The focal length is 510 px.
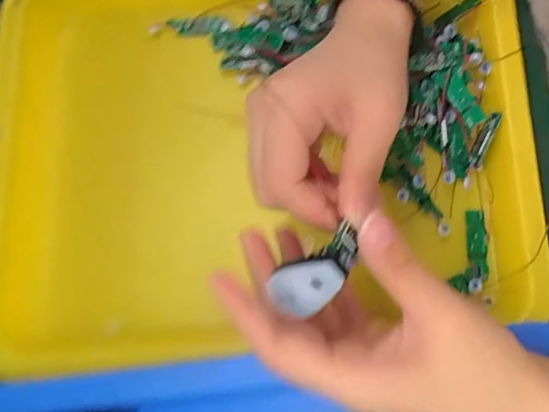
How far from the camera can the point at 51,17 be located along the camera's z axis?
366 mm

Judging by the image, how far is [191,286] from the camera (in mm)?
341

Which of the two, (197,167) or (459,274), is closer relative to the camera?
(459,274)

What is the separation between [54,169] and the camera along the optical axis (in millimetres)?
349

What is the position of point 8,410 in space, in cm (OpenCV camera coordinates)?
(-13.7, 10.8, 30.1)

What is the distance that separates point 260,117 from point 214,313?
0.158m

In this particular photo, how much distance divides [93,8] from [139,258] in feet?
0.564

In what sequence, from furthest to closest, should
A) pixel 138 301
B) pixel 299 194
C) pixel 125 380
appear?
pixel 138 301
pixel 125 380
pixel 299 194

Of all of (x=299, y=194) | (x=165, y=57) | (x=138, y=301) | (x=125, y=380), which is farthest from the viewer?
(x=165, y=57)

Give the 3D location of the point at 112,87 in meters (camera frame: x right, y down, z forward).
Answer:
(-0.106, -0.080, 0.366)

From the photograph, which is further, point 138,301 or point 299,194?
point 138,301

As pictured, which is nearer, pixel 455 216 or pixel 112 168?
pixel 455 216

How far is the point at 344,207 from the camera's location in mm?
217

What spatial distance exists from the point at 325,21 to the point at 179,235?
0.554 feet

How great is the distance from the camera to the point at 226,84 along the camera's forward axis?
1.180ft

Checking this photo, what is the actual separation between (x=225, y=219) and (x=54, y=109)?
13.1 centimetres

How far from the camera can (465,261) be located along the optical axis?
30.7 cm

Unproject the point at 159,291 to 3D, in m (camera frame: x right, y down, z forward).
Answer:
(-0.069, 0.053, 0.340)

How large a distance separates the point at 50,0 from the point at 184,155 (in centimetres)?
13.5

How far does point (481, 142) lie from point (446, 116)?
0.090 ft

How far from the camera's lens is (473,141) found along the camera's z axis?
0.316 m

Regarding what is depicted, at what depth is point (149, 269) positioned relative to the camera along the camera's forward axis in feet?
1.130

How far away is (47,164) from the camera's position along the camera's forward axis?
349 millimetres
